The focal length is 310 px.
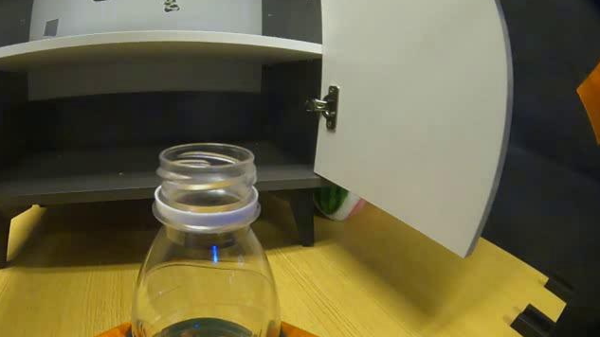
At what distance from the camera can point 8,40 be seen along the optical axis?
28.2 centimetres

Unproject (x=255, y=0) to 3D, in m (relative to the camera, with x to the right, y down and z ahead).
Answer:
(-0.066, -0.432, 0.586)

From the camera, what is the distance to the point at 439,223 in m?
0.250

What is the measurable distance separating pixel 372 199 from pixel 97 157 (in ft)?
1.319

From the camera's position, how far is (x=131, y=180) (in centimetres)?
31.8

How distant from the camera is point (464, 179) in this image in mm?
226

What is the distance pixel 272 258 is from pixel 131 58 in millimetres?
417

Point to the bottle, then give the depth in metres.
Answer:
(206, 307), 0.091 metres

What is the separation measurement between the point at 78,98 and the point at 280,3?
1.450 ft

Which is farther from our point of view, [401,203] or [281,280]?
[281,280]

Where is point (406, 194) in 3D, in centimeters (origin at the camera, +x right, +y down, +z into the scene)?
(10.5, 2.5, 28.2)

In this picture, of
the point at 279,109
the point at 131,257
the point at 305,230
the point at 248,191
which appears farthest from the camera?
the point at 279,109

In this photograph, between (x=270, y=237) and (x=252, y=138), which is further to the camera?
(x=252, y=138)

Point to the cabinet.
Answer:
(141, 51)

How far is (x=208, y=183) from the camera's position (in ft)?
0.297

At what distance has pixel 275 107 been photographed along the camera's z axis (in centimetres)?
55.0

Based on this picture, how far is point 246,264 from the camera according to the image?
10.3 centimetres

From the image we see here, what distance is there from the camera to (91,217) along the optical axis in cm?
43.1
